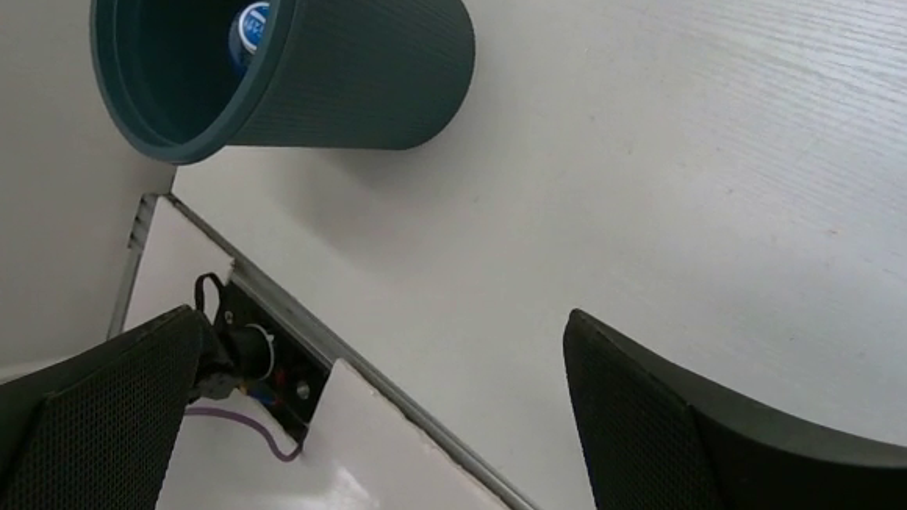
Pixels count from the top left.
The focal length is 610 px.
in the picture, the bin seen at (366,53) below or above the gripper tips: above
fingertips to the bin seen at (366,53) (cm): 31
